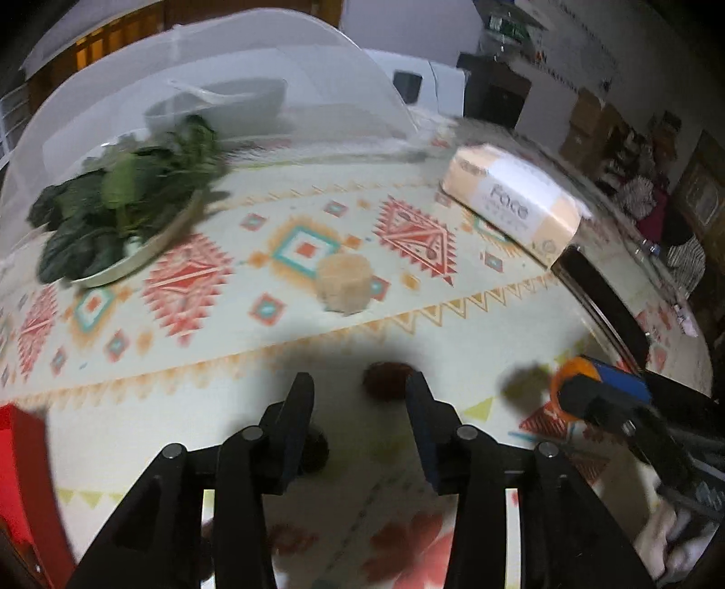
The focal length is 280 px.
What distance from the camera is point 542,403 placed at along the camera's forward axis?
0.151 m

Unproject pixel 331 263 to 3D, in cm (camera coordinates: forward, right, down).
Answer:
(16.2, -1.7, -2.6)

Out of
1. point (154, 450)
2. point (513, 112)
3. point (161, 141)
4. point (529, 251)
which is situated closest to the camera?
point (154, 450)

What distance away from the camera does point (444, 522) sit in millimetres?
107

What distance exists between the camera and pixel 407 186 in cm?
27.1

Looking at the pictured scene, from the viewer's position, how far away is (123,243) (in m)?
0.163

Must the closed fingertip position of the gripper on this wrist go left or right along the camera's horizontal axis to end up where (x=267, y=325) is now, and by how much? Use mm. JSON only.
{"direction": "left", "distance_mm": 56}

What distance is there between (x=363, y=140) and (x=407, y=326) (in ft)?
0.751

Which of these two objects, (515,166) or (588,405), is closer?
(588,405)

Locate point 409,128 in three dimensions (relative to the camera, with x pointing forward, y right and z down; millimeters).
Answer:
(271, 57, -207)

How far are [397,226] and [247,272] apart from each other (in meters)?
0.127

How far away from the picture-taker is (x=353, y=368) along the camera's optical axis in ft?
0.500

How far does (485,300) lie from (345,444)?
0.142 metres

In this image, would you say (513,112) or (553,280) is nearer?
(553,280)

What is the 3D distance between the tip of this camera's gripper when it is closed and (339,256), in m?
0.076

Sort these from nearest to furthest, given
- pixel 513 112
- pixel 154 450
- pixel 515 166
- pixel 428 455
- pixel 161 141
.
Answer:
pixel 428 455
pixel 154 450
pixel 161 141
pixel 515 166
pixel 513 112

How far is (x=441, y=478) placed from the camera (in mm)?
60

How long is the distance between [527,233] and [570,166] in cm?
61.4

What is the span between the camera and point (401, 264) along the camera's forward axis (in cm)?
20.3

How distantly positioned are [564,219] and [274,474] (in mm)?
271

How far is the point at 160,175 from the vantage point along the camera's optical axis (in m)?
0.151

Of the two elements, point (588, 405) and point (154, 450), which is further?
point (154, 450)

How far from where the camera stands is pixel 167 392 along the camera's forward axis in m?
0.126

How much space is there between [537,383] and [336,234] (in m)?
0.186

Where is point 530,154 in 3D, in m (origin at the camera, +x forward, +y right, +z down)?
(0.471, 0.383, -0.343)

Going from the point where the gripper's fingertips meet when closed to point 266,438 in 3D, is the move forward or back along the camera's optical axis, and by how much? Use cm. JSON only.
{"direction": "back", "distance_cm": 5.8}

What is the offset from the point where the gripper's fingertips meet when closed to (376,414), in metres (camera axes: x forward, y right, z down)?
(0.008, 0.009, 0.021)
